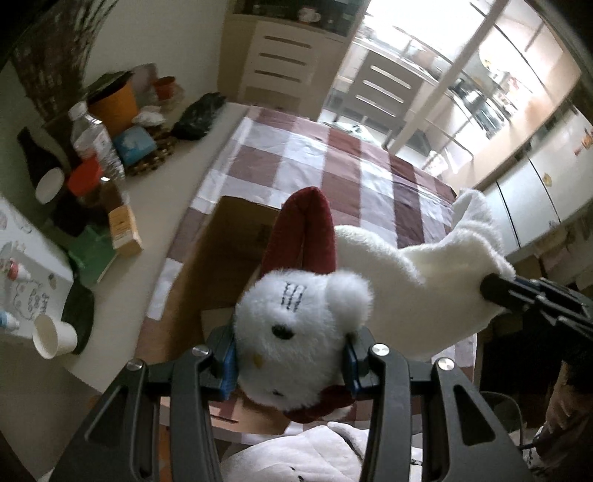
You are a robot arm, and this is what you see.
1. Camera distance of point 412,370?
7.0 cm
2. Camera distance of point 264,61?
87.4 cm
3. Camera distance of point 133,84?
39.6 cm
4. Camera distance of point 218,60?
91.2 cm
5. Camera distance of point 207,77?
91.3 cm
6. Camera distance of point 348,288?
9.2 cm
